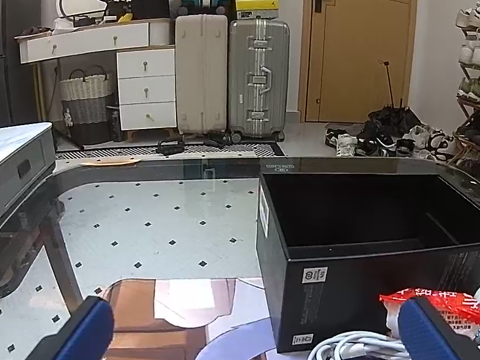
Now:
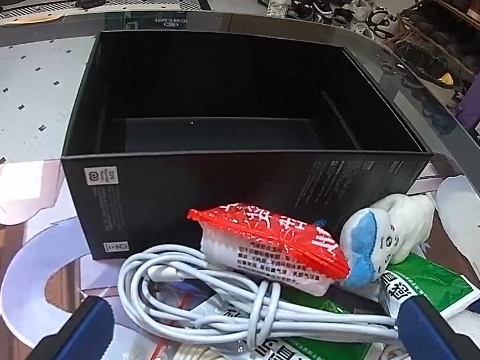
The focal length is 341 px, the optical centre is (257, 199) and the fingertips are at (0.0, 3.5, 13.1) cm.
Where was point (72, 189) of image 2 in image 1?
[285, 288]
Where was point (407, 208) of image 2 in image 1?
out of view
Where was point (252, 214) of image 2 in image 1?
[417, 295]
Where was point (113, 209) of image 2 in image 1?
[313, 304]
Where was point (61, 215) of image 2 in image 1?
[239, 320]
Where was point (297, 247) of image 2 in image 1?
[454, 308]
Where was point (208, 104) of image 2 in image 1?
[346, 234]
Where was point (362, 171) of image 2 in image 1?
[478, 259]
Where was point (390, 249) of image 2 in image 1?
out of view
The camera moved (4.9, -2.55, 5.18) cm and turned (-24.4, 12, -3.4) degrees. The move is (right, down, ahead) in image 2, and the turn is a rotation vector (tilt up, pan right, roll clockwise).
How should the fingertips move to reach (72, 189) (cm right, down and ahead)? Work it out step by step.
Match in image 1: (285, 288)
Lens distortion: too large to triangulate
Depth by eye ≈ 12.2 cm
Right of the camera ≈ -7.4 cm
Down from the camera ≈ -0.4 cm
From the fingertips = (right, down, depth) − fingertips = (-7.4, -0.4, 12.2) − (0.0, 3.5, 13.1) = (-7.4, -3.9, -0.9) cm
Between the fingers? no
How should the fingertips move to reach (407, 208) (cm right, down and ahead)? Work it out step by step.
Match in image 1: out of view, so can't triangulate
Depth by eye ≈ 17.4 cm
Right of the camera ≈ 8.2 cm
Down from the camera ≈ 0.5 cm
From the fingertips = (right, down, depth) − fingertips = (8.2, 0.5, 17.4) − (0.0, 3.5, 13.1) = (8.2, -3.0, 4.3) cm
Between the fingers? no
